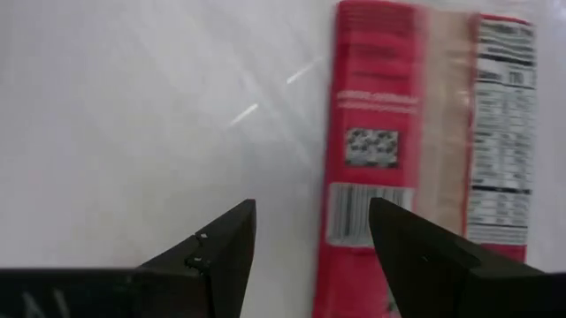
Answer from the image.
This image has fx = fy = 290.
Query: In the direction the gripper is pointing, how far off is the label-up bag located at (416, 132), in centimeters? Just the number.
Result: 2.8
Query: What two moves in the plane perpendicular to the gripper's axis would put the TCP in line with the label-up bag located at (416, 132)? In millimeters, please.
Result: 48 to the right, 23 up
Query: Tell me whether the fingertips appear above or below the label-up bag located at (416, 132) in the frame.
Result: below
